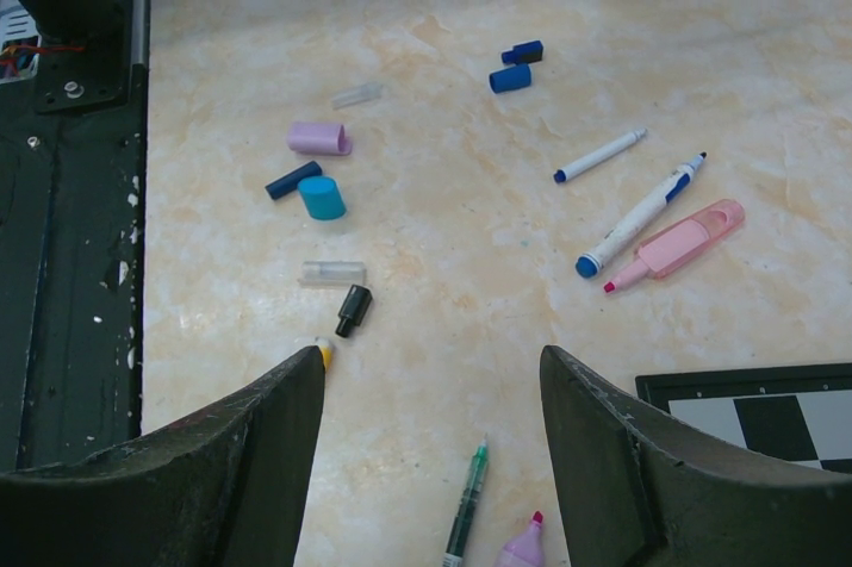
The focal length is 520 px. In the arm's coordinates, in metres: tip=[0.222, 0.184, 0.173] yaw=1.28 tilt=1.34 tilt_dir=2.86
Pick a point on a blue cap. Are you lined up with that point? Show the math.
Blue cap: at (510, 78)
Where the gripper would land if it went straight down: (436, 455)
Offset right in the image ~ 0.055 m
Offset up in the image ~ 0.285 m
Image right, in the arm's axes = (cos(yaw), sin(yaw)) = (cos(1.28), sin(1.28)) = (0.287, 0.958)
Image up, in the arm's axes = (-sin(yaw), cos(yaw)) = (-0.958, 0.287)
Move = offset right * image right + offset up * image up = 0.055 * (0.287, 0.958) + 0.285 * (-0.958, 0.287) = (-0.257, 0.134) m
Target = tip + move = (0.222, 0.184) + (-0.257, 0.134) = (-0.035, 0.318) m
Distance to move = sqrt((-0.257)**2 + 0.134**2) = 0.290 m
Lined up (within 0.02 m)? 0.290 >= 0.02, so no
